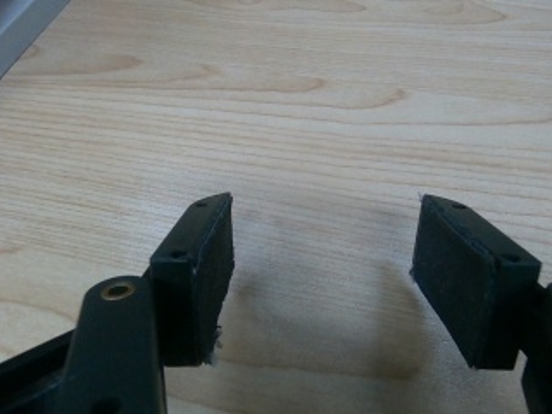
which one closer to camera, the point at [537, 380] or the point at [273, 138]?
=> The point at [537, 380]
Estimate the distance from the camera to the point at [342, 237].
=> 121 mm
Looking at this photo, what's the depth of the point at [171, 223]?
=> 126 mm
Order the point at [551, 373] and the point at [373, 385] by distance to the camera: which is closest?
=> The point at [551, 373]
distance camera the point at [482, 142]
=> 138 mm
